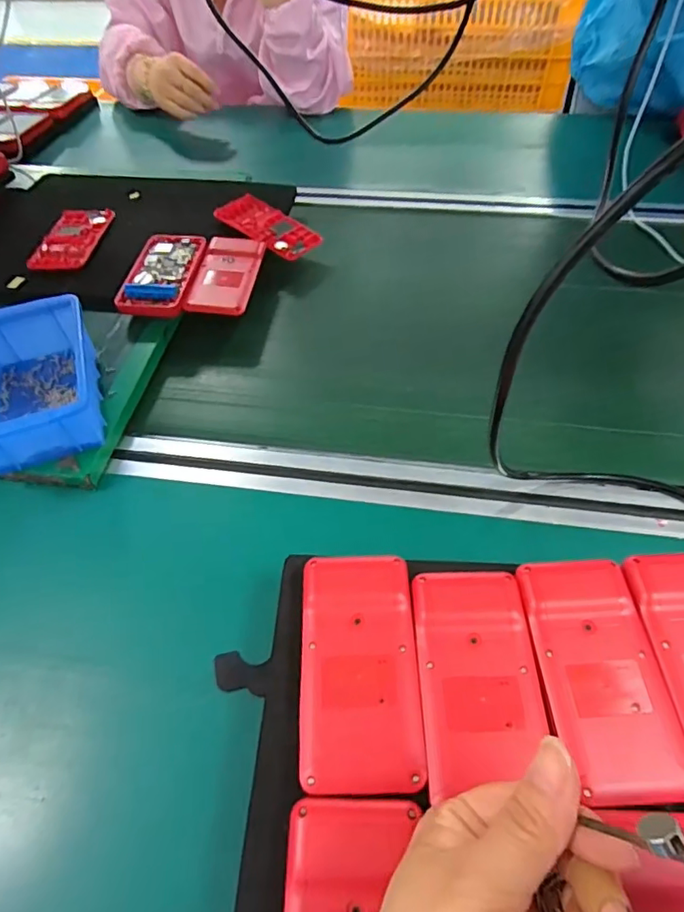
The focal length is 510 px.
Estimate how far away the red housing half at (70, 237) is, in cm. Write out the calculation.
Opposite edges: (27, 269), (114, 212)
Real size ≈ 11.5 cm
Apparent size = √((114 − 27)² + (269 − 212)²) = 104 px
Depth = focal length × real size ÷ apparent size = 510 × 11.5 ÷ 104 = 56.4 cm
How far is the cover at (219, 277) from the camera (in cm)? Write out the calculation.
Opposite edges: (238, 238), (212, 314)
Real size ≈ 8.3 cm
Apparent size = √((238 − 212)² + (314 − 238)²) = 80 px
Depth = focal length × real size ÷ apparent size = 510 × 8.3 ÷ 80 = 52.9 cm
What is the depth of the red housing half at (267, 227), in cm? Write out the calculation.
Opposite edges: (227, 203), (310, 251)
Real size ≈ 10.9 cm
Apparent size = √((310 − 227)² + (251 − 203)²) = 96 px
Depth = focal length × real size ÷ apparent size = 510 × 10.9 ÷ 96 = 57.9 cm
